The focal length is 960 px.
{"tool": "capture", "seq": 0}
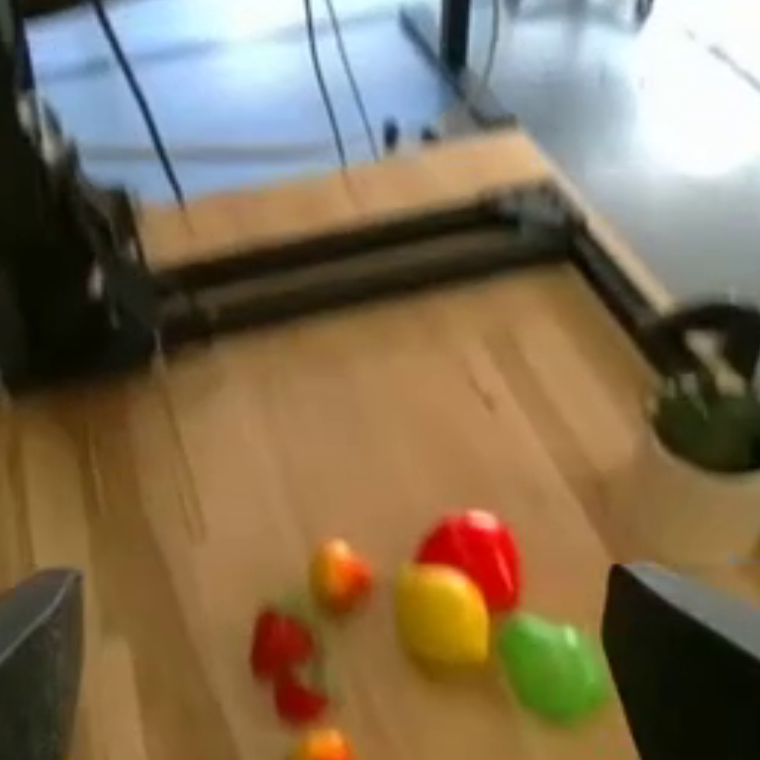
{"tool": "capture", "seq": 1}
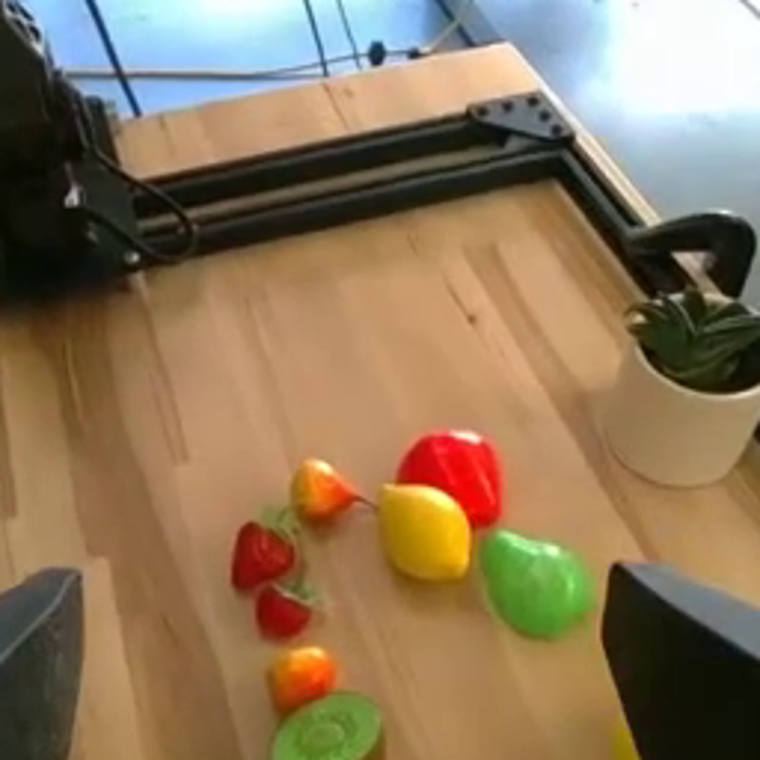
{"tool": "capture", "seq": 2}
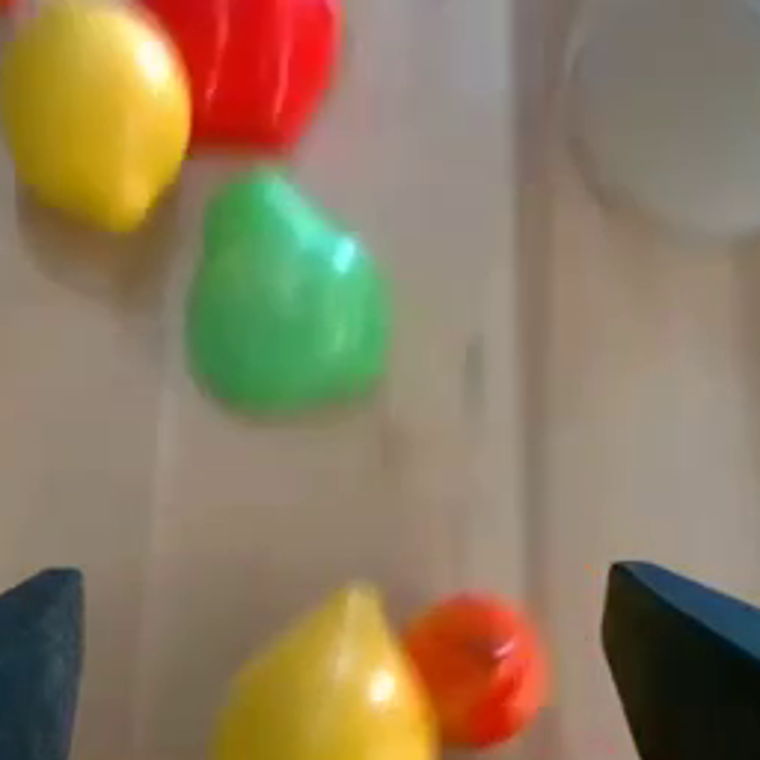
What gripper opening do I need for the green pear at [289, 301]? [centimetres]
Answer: around 4.7 cm
